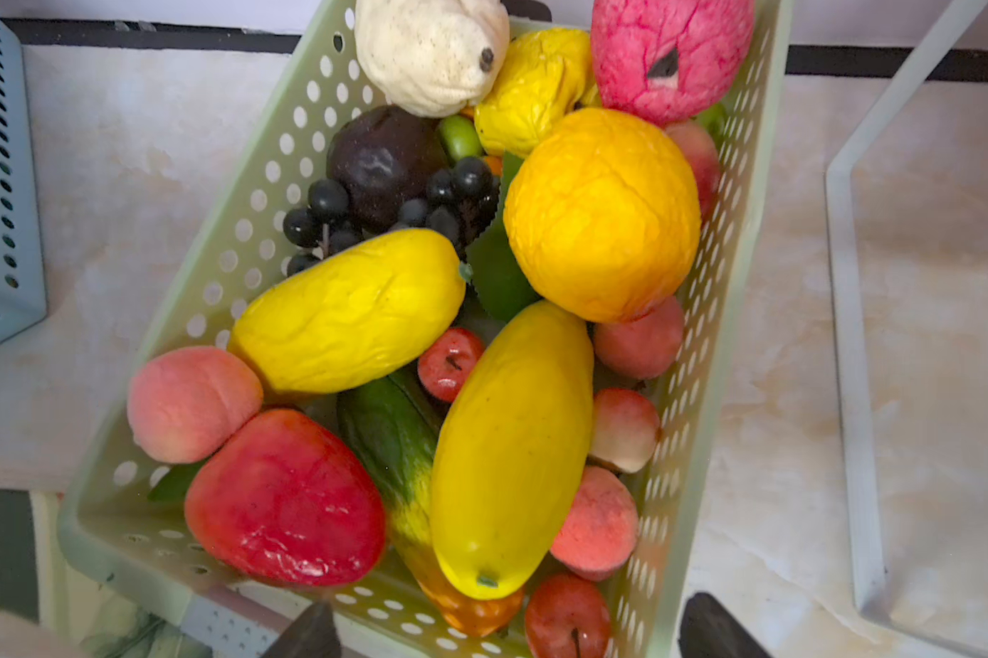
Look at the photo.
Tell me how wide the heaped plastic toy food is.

Approximately 7 cm.

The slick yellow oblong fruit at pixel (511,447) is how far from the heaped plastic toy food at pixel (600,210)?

Approximately 8 cm.

